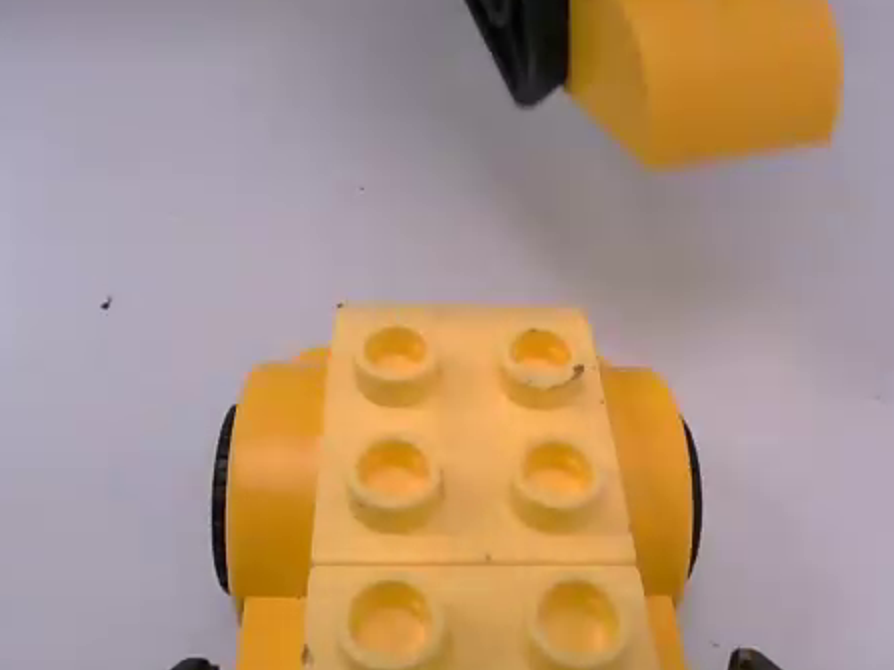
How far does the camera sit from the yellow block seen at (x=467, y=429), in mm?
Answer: 84 mm
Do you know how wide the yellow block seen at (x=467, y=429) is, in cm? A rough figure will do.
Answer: 3 cm
